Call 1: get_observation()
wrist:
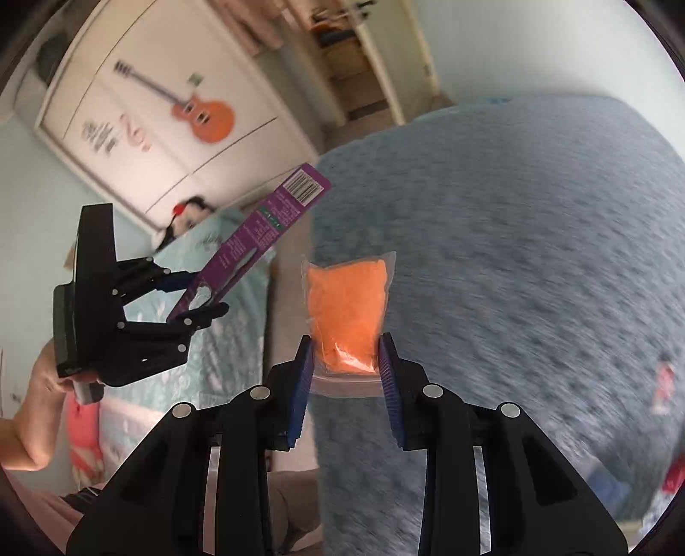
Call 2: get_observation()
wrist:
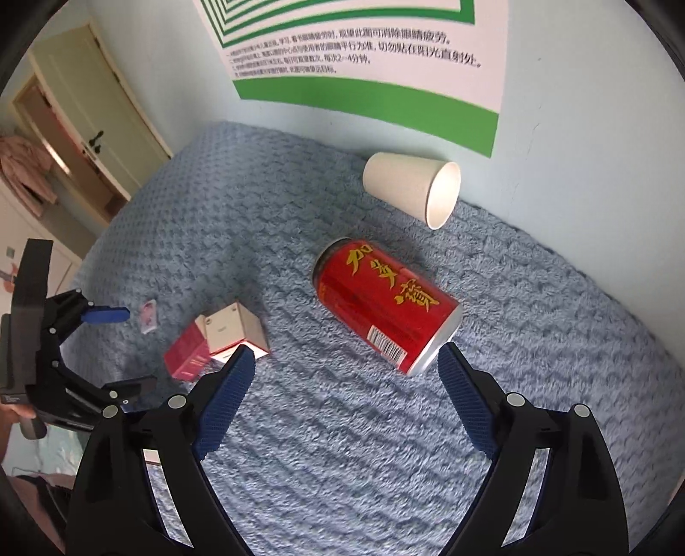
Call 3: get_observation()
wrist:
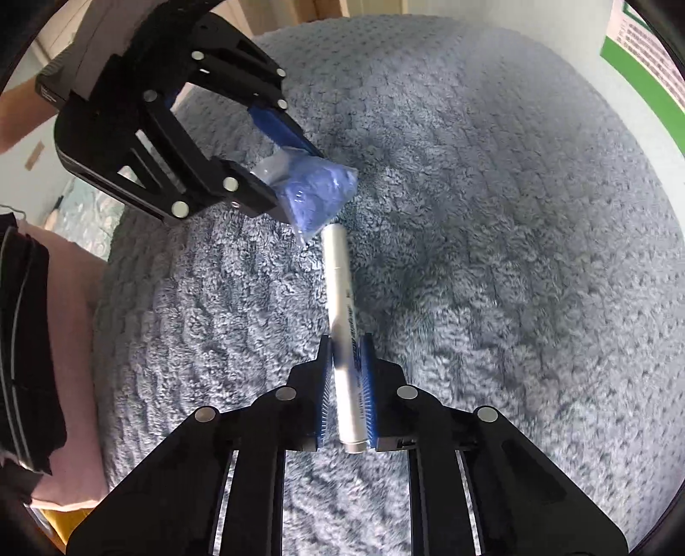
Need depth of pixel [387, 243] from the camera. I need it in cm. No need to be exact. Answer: Looking through the camera, pixel [387, 243] is about 13 cm away.
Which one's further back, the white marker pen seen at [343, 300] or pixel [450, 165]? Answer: Of the two, the white marker pen seen at [343, 300] and pixel [450, 165], the farther is pixel [450, 165].
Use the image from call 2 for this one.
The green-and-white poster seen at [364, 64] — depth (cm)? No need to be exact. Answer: From the lens, the green-and-white poster seen at [364, 64] is about 21 cm away.
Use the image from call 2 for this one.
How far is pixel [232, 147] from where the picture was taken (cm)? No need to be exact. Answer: Pixel [232, 147] has a depth from the camera of 44 cm.
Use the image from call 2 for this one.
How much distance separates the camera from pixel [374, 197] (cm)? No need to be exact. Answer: The z-distance from the camera to pixel [374, 197] is 29 cm.
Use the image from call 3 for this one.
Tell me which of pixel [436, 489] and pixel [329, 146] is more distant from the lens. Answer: Of pixel [436, 489] and pixel [329, 146], the one with the larger depth is pixel [329, 146].
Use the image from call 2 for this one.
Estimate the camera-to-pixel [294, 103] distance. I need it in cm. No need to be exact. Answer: Pixel [294, 103] appears at a camera distance of 34 cm.
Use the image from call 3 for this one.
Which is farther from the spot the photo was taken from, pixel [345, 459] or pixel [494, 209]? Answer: Between pixel [345, 459] and pixel [494, 209], the object deeper in the scene is pixel [494, 209].
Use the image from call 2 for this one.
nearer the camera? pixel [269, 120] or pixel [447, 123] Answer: Of the two, pixel [269, 120] and pixel [447, 123], the one nearest the camera is pixel [447, 123].
